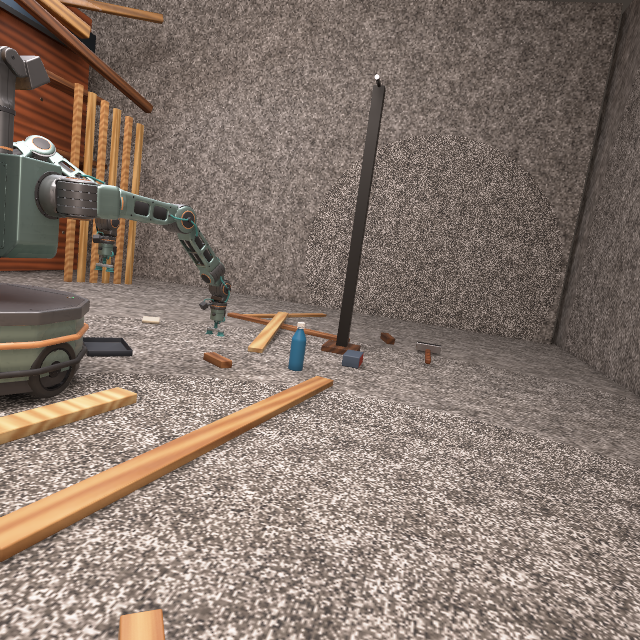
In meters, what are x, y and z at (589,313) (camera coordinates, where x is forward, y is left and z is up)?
(3.244, -1.856, 0.045)

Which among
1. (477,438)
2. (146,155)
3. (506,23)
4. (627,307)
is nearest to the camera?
(477,438)

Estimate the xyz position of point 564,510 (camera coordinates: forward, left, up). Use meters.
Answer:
(1.076, -0.558, -0.435)

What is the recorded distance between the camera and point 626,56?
337.3 cm

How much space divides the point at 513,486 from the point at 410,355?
4.820ft

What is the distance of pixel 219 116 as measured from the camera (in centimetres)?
426.1

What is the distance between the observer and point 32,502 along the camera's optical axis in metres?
0.834

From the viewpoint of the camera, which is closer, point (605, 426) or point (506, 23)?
point (605, 426)

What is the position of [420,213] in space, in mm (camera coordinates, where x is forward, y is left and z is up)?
(3975, -848, 898)

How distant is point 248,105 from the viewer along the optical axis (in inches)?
165.01

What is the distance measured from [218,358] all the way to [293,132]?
2.894m

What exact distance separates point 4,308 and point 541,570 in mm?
1328

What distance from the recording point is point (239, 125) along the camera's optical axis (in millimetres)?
4230

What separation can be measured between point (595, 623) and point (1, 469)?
42.65 inches

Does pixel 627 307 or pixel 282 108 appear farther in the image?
pixel 282 108

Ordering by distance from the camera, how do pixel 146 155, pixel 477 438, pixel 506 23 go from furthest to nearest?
pixel 146 155
pixel 506 23
pixel 477 438

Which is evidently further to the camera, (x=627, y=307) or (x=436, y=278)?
(x=436, y=278)

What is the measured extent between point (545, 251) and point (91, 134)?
3642mm

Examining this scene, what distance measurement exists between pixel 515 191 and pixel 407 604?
3.705m

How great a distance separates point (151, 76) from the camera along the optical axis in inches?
171.62

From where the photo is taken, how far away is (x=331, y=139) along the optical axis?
4.066 m

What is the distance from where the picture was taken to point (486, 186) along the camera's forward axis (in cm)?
383.8

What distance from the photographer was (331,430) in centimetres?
136.2
